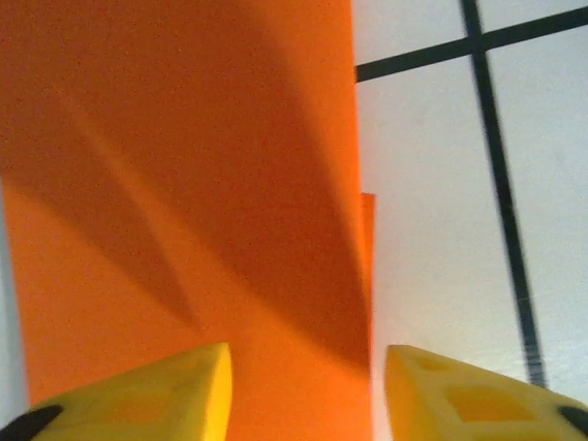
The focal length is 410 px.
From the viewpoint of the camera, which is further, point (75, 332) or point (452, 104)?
point (75, 332)

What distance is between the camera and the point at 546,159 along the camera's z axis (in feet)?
0.306

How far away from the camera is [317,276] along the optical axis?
0.341 ft

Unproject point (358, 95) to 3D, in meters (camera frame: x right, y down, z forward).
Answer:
(0.015, -0.030, 0.098)

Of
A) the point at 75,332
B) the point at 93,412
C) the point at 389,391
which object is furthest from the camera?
the point at 75,332

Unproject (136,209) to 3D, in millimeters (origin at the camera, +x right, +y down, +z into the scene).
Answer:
(-42, -3, 109)

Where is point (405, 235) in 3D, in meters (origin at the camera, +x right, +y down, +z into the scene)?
(0.027, 0.004, 0.100)

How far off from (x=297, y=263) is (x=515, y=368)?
60mm

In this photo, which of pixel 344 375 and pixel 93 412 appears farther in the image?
pixel 344 375

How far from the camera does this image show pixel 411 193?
0.099 m

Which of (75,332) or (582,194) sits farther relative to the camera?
(75,332)

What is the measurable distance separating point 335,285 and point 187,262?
39 mm

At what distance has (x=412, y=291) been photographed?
0.102m

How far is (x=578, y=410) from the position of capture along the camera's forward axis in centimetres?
6.4

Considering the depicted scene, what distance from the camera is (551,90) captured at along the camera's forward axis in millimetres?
91

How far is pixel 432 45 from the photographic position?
0.094 m

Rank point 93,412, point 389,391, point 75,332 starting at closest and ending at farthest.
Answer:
point 93,412, point 389,391, point 75,332

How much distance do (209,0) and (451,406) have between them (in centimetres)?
10.2

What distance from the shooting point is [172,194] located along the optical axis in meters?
0.107

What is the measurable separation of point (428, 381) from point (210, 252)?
0.061 meters

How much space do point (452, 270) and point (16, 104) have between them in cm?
12.3

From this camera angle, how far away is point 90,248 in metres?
0.112
